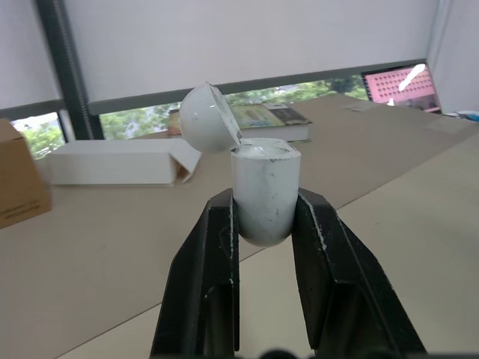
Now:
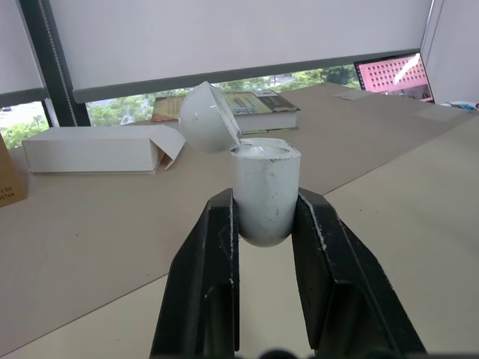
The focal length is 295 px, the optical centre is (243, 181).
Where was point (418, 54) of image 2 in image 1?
[424, 65]
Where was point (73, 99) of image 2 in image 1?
[89, 111]
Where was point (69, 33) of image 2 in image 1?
[86, 47]
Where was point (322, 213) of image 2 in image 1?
on the gripper
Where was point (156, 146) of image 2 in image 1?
[175, 160]
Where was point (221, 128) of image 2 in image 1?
moved
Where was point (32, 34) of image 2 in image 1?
[51, 49]
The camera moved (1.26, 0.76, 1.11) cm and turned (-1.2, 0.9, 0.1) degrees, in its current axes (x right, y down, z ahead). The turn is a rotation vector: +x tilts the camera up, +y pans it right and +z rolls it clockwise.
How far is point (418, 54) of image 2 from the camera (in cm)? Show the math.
Match in image 1: (424, 65)
Lens distortion: small
Without the rotation = (424, 65) rotated by (1.2, -0.9, -0.1) degrees = (419, 59)
Shift in y = 59 - 54 = 5 px, too small to triangulate
Depth by eye ~ 94.2 cm
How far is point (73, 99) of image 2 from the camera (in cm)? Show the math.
Match in image 1: (89, 111)
Lens distortion: small
Without the rotation = (89, 111) rotated by (1.2, -0.9, -0.1) degrees = (82, 104)
Shift in x = 82 - 73 = 9 px, too small to triangulate
Depth by eye ~ 63.8 cm
